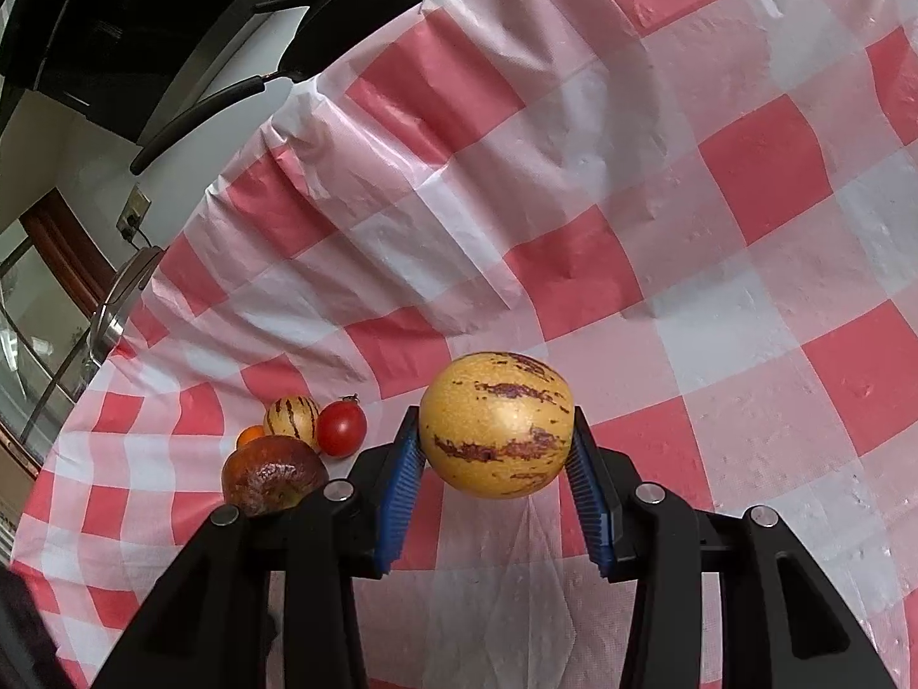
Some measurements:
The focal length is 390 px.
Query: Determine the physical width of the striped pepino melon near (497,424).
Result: Approximately 4.1 centimetres
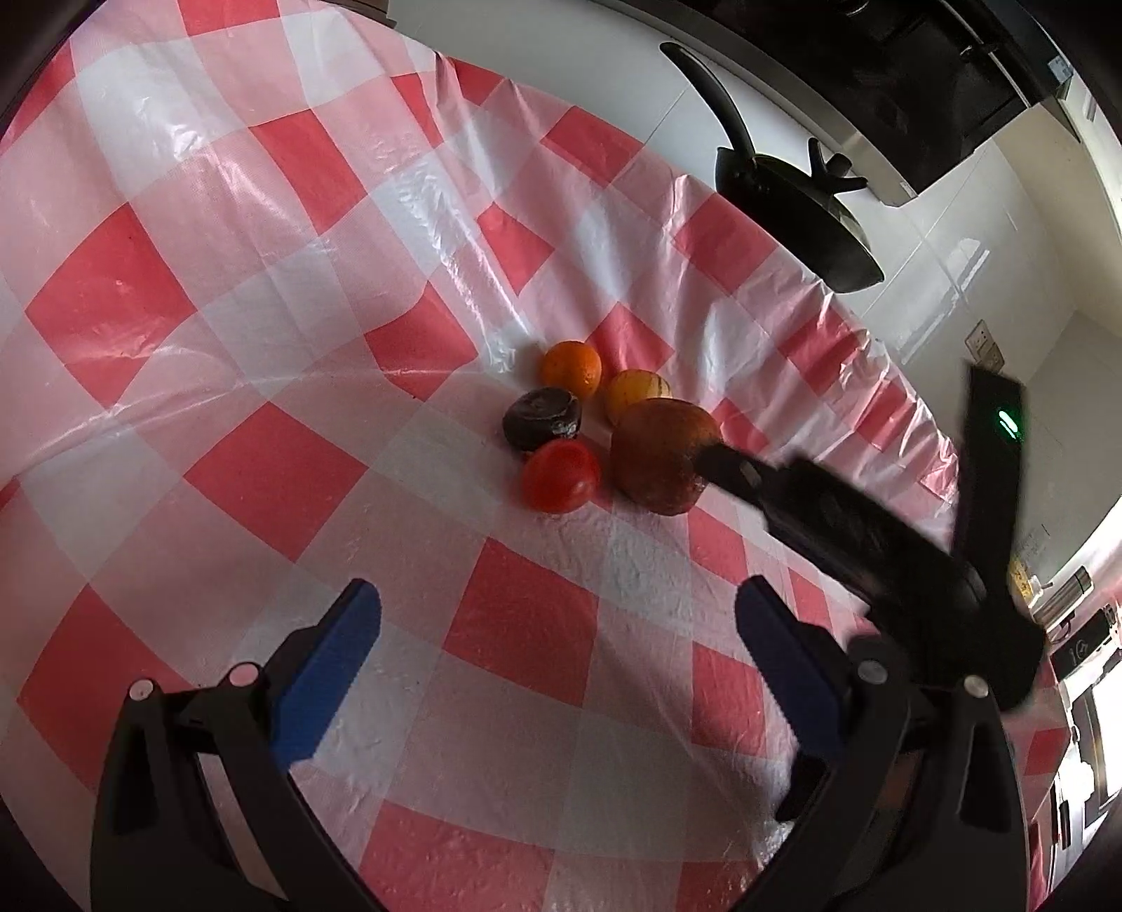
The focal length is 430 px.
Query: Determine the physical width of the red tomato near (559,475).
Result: Approximately 3.8 centimetres
